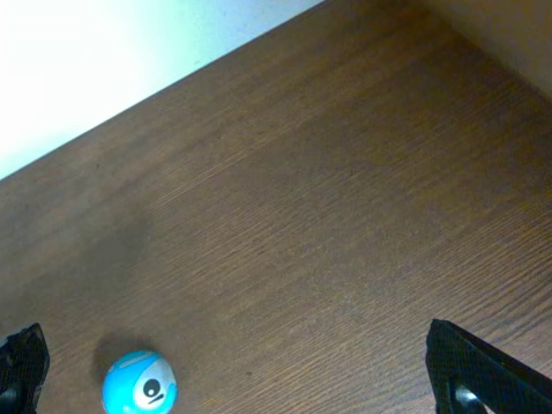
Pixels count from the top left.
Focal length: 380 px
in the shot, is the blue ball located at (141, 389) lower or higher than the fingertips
The blue ball located at (141, 389) is lower in the shot.
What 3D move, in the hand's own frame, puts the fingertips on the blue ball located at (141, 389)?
You'd move 65 millimeters to the left, 170 millimeters down and 126 millimeters forward.
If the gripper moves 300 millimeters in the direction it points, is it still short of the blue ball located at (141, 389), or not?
no
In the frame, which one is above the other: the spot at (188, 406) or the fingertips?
In the frame, the fingertips are above the spot at (188, 406).
